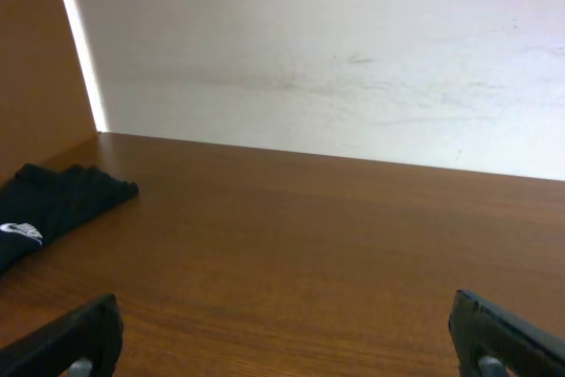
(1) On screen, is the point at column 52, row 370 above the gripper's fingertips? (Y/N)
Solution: N.
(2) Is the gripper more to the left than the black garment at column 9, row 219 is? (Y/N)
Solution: N.
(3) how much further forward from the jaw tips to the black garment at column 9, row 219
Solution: ~26 centimeters.
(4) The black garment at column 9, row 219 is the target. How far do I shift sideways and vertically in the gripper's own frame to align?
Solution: Left by 32 centimeters / down by 13 centimeters.
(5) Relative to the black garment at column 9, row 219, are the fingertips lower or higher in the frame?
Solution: Lower.
